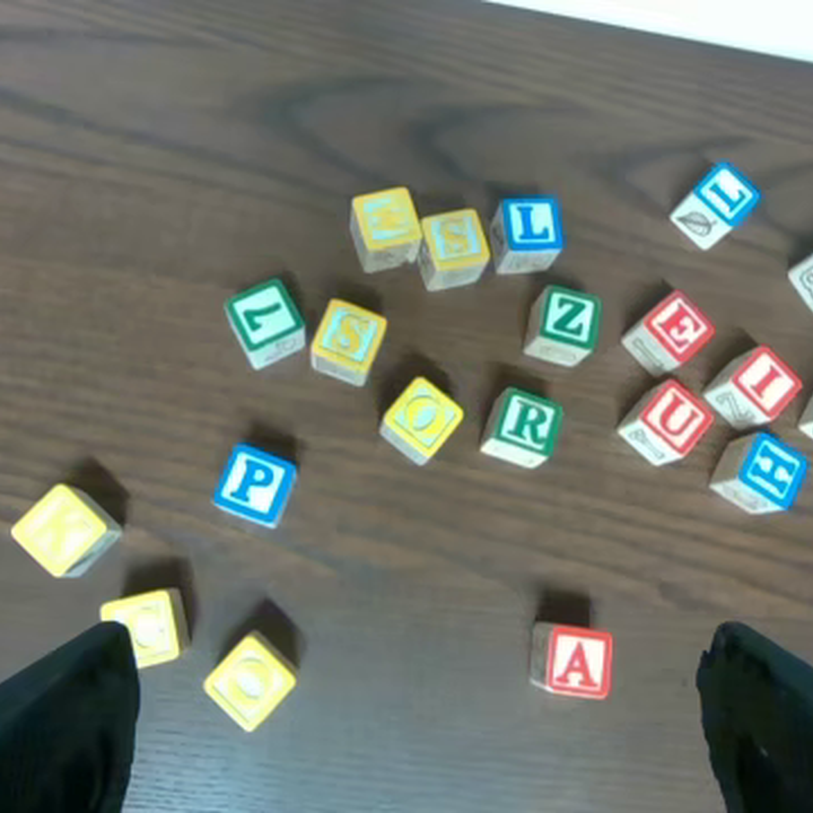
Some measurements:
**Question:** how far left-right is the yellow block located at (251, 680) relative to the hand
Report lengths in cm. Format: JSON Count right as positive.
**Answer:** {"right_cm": -7.1}

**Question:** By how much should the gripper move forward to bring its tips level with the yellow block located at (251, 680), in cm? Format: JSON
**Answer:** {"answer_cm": 16.4}

